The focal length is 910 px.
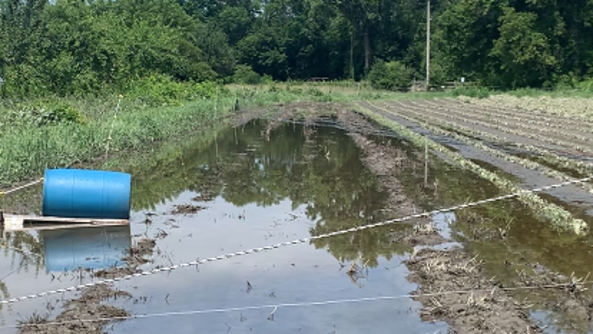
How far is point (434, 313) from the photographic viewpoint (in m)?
9.11

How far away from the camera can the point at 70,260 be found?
11.9m

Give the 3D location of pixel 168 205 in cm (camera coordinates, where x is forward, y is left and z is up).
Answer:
(1679, 236, -71)

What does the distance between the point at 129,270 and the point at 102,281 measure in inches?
24.8

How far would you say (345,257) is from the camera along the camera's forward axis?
12.1m

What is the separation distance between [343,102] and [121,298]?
49661 mm

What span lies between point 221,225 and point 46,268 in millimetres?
3862

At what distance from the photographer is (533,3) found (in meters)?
60.9

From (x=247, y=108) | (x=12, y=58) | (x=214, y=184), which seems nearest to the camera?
(x=214, y=184)

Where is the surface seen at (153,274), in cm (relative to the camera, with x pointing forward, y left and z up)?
(1111, 174, -131)

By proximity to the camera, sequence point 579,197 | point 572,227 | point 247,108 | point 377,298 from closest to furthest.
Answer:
point 377,298, point 572,227, point 579,197, point 247,108

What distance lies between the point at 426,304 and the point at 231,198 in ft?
29.5

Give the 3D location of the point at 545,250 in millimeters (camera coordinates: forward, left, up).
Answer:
(12006, -3256, -1092)

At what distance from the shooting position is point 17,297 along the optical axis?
32.7ft

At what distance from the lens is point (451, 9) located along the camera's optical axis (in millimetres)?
67810

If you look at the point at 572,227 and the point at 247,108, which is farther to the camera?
the point at 247,108

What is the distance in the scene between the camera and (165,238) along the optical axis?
1350 cm

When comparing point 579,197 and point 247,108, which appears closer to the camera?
point 579,197

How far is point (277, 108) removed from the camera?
177 ft

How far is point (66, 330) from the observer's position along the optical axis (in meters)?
8.57

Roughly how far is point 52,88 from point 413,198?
59.6 feet

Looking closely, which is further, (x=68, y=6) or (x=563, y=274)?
(x=68, y=6)

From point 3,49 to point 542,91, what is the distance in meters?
39.6
